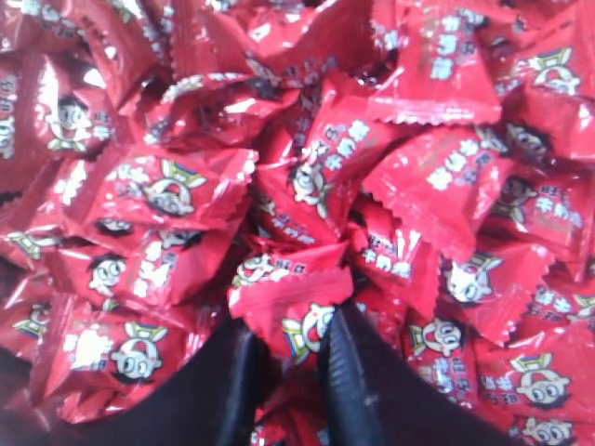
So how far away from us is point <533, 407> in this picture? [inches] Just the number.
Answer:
4.9
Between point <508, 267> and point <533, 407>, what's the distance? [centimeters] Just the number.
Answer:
4.0
